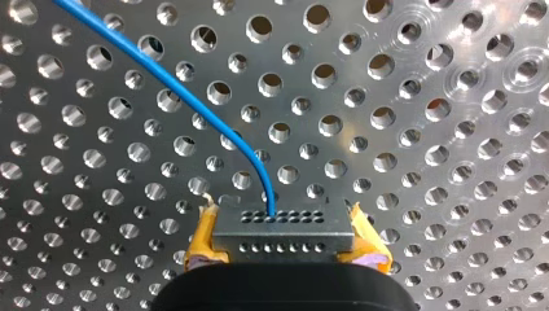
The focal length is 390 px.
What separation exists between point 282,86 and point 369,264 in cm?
7.1

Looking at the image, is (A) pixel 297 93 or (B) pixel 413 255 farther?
(B) pixel 413 255

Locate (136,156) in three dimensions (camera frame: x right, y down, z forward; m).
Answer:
(-0.059, -0.004, 0.166)

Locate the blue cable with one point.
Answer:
[187,95]

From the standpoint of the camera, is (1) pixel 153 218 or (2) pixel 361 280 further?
(1) pixel 153 218

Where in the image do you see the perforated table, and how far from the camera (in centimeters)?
[421, 130], 15.2 centimeters

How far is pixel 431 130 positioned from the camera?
15.2 cm

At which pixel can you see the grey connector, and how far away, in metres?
(285, 224), 0.117 metres

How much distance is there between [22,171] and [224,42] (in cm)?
11.0

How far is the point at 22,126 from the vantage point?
16.0 cm

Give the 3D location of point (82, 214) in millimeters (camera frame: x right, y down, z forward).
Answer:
(-91, 22, 183)

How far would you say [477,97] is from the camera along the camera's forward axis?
0.144m

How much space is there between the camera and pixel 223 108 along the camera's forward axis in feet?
0.497

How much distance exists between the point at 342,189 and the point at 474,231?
6.5 cm

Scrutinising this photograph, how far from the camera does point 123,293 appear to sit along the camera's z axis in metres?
0.213

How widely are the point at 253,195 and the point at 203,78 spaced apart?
0.182 ft

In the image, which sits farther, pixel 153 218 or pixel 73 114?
pixel 153 218

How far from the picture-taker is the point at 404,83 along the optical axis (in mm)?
149

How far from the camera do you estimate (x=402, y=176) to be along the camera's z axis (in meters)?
0.163

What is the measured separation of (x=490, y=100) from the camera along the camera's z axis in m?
0.147
